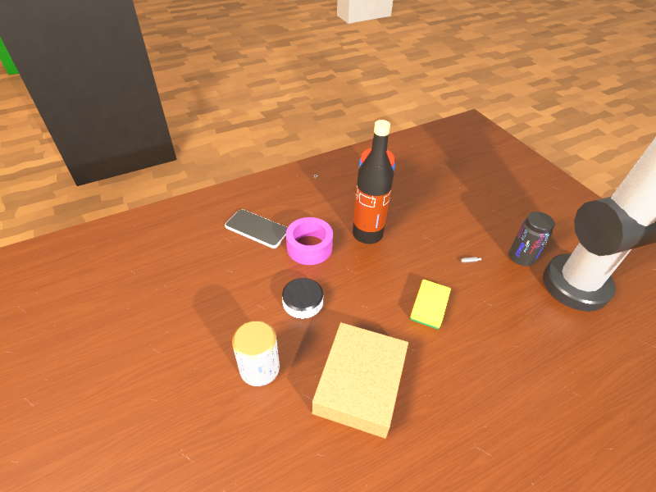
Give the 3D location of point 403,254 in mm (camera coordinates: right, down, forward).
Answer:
(176, 20, 1017)

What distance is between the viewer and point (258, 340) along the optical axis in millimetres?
728

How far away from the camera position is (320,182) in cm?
118.9

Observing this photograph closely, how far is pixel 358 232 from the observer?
1.023 metres

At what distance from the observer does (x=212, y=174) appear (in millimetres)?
2160

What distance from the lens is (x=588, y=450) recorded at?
728 millimetres

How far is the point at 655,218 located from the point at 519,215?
14.60 inches

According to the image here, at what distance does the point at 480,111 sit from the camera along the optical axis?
8.687ft

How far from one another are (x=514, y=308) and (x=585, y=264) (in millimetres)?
163

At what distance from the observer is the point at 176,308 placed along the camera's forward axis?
0.897 meters

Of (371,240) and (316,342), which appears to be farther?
(371,240)

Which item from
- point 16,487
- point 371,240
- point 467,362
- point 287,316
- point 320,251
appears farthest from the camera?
point 371,240

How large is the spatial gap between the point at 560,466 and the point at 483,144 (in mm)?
925

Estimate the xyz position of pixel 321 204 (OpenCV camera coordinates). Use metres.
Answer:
(-0.016, -0.108, 1.128)

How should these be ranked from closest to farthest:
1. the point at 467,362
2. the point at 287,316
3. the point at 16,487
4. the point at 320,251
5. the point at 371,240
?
1. the point at 16,487
2. the point at 467,362
3. the point at 287,316
4. the point at 320,251
5. the point at 371,240

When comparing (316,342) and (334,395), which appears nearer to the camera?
(334,395)

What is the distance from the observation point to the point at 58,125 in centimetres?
184.8

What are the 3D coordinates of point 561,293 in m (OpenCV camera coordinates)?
(0.495, 0.102, 0.919)

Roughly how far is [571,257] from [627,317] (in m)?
0.173

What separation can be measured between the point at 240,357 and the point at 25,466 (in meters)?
0.377

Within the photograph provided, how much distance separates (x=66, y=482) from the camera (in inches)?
26.53

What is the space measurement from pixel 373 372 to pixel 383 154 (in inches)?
16.75
